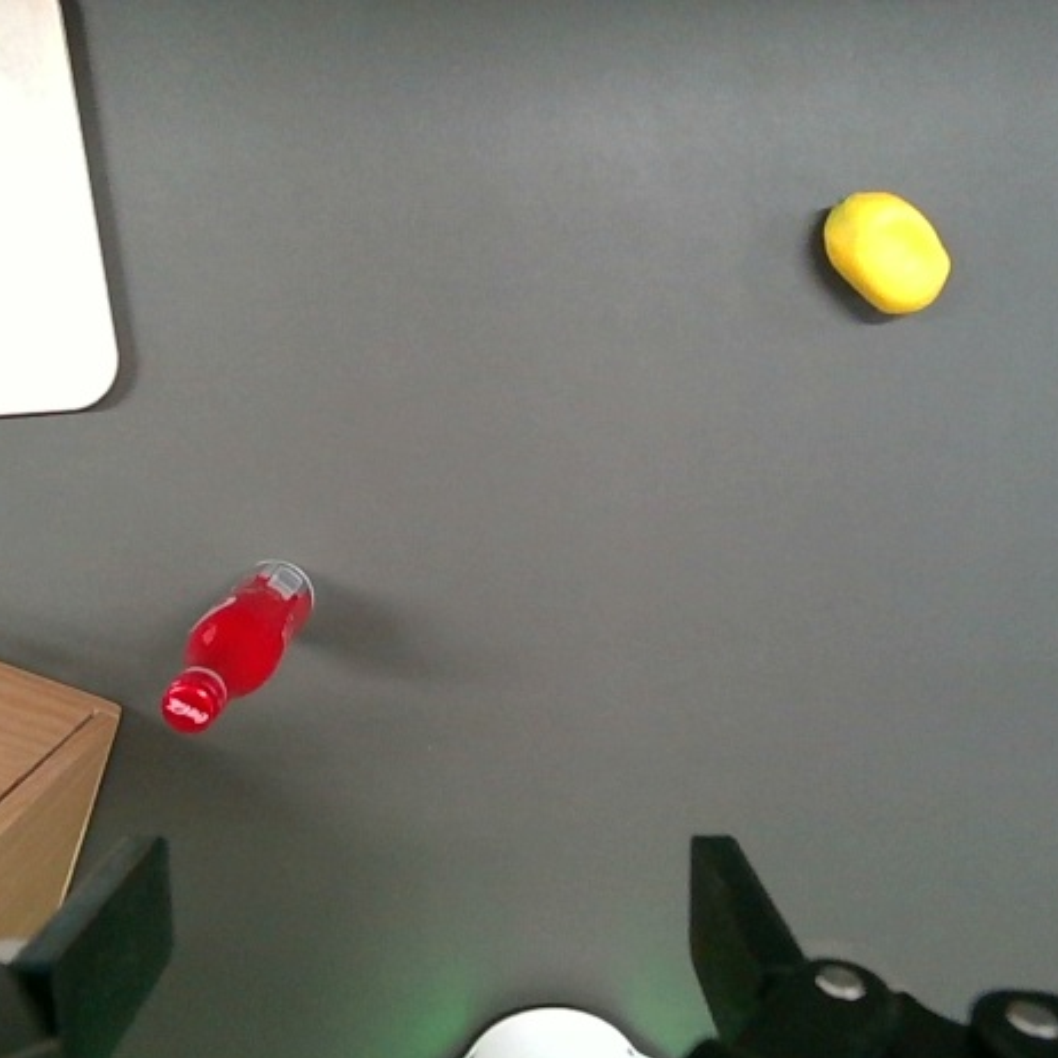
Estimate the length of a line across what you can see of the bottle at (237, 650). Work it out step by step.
Real size: about 5.2 cm
Opposite edges: (203, 616), (266, 679)
Size in pixels = sqrt((266 - 203)^2 + (679 - 616)^2) = 89 px
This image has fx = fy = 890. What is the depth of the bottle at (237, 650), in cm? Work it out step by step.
Depth = focal length * real size / size in pixels = 890 * 5.2 / 89 = 52.0 cm
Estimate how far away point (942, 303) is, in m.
0.560
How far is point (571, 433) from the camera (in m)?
0.580
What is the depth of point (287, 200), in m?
0.543
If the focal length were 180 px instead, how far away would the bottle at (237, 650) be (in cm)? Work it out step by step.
Depth = focal length * real size / size in pixels = 180 * 5.2 / 89 = 10.5 cm
